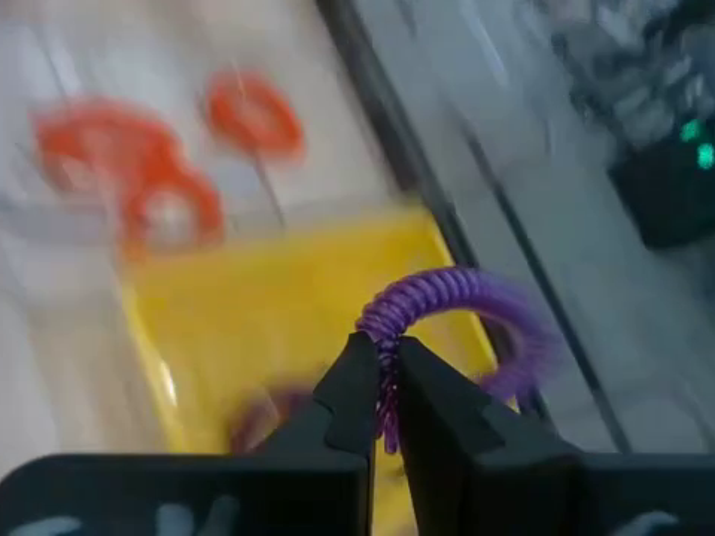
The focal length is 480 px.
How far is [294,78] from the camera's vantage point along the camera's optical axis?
0.316 metres

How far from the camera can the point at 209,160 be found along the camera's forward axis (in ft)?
0.842

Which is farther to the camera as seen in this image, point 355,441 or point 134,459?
point 355,441

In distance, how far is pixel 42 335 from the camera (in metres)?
0.185

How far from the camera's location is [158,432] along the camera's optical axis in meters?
0.195

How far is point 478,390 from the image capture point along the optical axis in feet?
0.255

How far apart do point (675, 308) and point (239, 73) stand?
6.929 feet

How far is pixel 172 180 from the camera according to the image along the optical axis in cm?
23.2

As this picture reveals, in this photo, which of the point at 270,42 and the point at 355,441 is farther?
the point at 270,42

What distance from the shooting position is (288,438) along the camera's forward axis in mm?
62

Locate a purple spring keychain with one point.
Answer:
[456,319]

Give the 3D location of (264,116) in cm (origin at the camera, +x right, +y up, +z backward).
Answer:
(-5.5, 8.8, -28.2)

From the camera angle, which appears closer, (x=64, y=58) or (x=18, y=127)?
(x=18, y=127)

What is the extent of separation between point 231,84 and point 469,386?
0.259m

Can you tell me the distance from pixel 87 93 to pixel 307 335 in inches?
6.39

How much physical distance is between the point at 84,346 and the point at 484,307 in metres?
0.162

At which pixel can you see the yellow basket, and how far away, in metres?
[264,328], 0.218 metres

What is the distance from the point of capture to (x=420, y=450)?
0.080m

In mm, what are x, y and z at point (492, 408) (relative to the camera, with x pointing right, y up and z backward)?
(20, -21, -71)
